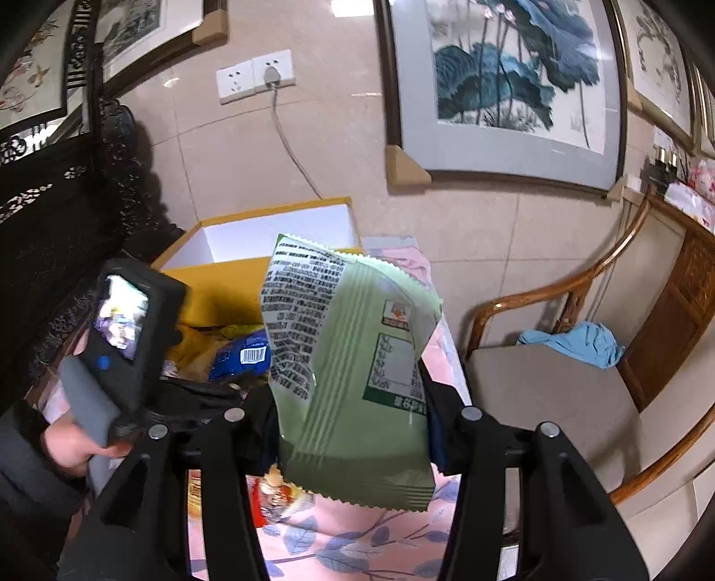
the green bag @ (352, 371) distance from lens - 3.4 inches.
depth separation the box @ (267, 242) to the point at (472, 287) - 6.6 inches.
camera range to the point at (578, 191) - 19.0 inches.
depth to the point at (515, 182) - 19.4 inches.
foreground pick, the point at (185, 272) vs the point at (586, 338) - The point at (185, 272).
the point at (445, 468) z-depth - 2.5 inches.
